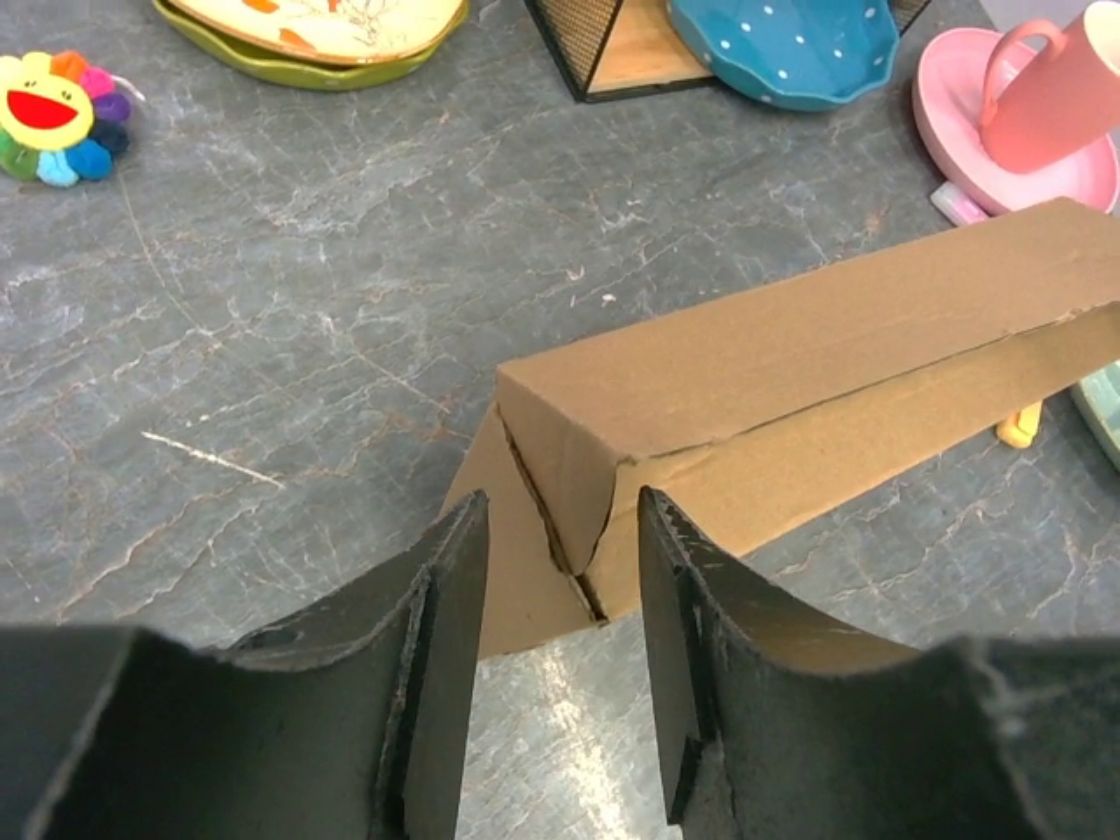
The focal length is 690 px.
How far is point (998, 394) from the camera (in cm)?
22.5
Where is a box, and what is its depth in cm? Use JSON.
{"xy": [776, 401], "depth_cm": 16.8}
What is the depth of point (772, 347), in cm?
18.9
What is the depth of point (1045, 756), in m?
0.03
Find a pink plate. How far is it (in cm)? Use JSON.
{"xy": [954, 60], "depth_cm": 56.3}
